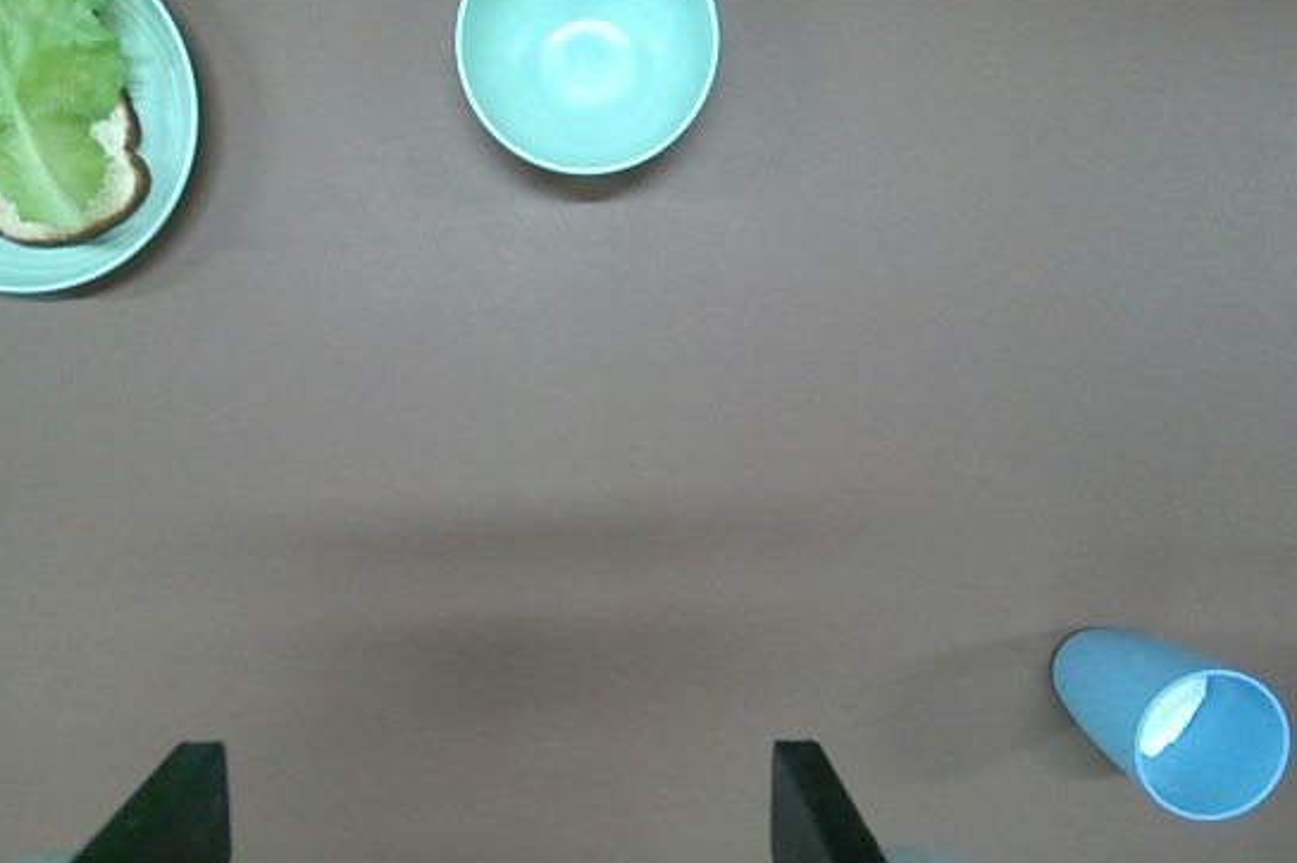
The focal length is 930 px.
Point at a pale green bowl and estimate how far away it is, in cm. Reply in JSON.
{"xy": [587, 15], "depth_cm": 51.8}
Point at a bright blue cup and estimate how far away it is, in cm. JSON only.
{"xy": [1186, 723], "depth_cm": 52.4}
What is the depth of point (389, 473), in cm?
54.9
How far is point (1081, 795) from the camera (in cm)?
57.4
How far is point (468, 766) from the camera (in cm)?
56.7
